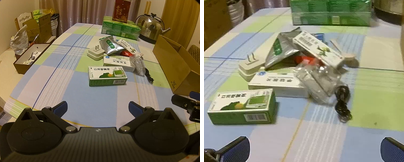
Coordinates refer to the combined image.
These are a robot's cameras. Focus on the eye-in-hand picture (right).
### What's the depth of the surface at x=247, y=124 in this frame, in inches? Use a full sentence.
Looking through the camera, the surface at x=247, y=124 is about 12.8 inches away.

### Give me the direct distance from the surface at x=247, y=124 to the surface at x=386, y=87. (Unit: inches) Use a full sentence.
The surface at x=247, y=124 and the surface at x=386, y=87 are 10.4 inches apart.

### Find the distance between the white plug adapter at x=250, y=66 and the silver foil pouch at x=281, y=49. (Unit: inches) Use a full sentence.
The silver foil pouch at x=281, y=49 lies at a distance from the white plug adapter at x=250, y=66 of about 3.1 inches.

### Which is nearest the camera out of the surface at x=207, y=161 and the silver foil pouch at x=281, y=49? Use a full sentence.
When the surface at x=207, y=161 and the silver foil pouch at x=281, y=49 are compared by distance to the camera, the closer is the surface at x=207, y=161.

